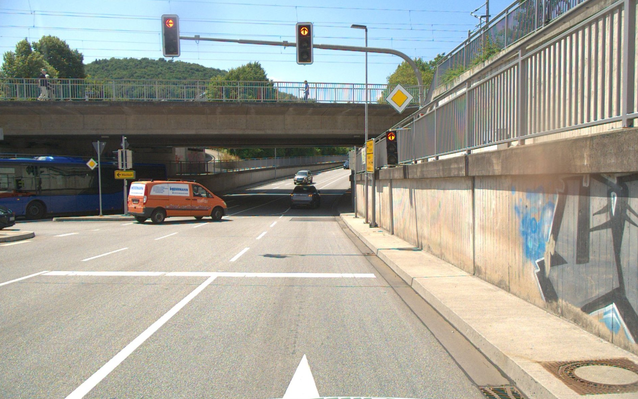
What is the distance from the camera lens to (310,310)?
7133mm

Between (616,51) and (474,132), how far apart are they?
4.42 metres

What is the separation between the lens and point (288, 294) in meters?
8.21

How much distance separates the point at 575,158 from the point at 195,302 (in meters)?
5.16

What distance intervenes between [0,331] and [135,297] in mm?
2137

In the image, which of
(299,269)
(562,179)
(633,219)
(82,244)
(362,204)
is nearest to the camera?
(633,219)

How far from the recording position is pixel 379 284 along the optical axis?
922cm

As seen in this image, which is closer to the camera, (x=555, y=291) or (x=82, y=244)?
(x=555, y=291)

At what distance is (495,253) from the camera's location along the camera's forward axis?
8.22m

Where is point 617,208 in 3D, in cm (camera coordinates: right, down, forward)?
(274, 8, 496)

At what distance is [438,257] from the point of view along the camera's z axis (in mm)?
11544

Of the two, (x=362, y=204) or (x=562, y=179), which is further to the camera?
(x=362, y=204)

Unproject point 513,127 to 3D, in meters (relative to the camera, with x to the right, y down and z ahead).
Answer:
(2.75, -0.97, 7.63)

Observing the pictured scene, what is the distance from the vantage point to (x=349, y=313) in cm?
693

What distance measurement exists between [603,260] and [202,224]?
20.9 meters

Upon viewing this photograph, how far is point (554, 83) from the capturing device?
20.9ft

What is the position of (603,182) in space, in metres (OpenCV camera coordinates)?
(2.73, -0.15, 5.17)

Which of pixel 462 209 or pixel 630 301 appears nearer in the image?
pixel 630 301

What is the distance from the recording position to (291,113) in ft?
117

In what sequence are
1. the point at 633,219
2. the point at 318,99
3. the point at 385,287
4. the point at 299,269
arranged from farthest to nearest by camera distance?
the point at 318,99
the point at 299,269
the point at 385,287
the point at 633,219

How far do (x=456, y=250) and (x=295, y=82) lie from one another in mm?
24628

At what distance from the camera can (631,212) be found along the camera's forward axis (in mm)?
4727

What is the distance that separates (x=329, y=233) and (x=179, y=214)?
8.89 metres
